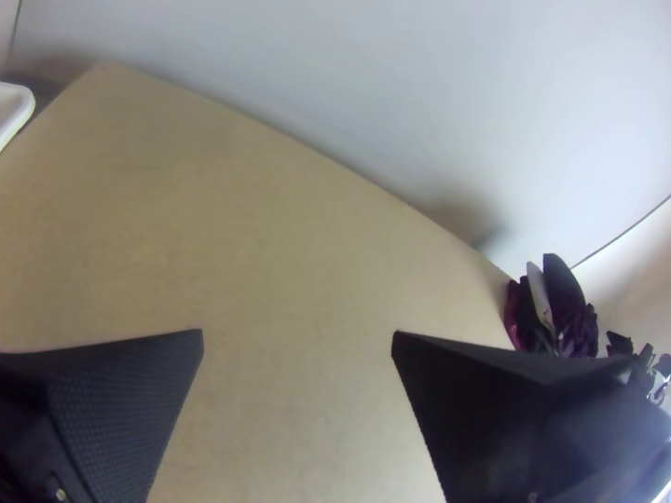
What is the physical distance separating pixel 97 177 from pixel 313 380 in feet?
1.084

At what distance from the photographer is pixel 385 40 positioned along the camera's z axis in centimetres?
47.9

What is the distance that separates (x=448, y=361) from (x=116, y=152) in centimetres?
39.9

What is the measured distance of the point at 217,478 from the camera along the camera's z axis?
21.3 cm

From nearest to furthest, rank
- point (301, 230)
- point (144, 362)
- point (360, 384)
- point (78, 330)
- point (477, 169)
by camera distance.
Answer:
point (144, 362)
point (78, 330)
point (360, 384)
point (301, 230)
point (477, 169)

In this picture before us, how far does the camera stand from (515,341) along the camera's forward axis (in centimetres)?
67.0

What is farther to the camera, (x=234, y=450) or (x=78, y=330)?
(x=234, y=450)

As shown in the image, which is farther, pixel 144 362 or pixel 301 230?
pixel 301 230

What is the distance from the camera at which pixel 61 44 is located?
14.84 inches

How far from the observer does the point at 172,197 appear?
33.0 centimetres

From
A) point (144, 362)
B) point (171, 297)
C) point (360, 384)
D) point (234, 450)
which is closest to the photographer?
point (144, 362)

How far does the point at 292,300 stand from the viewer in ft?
1.183

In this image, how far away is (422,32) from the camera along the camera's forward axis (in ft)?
1.511

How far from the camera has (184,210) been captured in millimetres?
332

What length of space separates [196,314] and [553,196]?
3.041 feet

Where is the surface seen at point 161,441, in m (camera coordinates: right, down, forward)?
(-0.046, 0.052, 0.067)

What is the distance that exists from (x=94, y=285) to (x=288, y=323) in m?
0.206

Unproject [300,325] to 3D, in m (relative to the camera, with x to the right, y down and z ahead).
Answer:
(-0.038, 0.083, 0.351)

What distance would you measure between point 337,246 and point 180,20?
49.3 cm

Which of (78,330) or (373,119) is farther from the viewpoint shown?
(373,119)

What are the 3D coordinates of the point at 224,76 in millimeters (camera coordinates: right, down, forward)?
(-203, -337, 523)

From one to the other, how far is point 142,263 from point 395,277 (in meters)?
0.365

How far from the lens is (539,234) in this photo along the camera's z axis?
0.891 metres
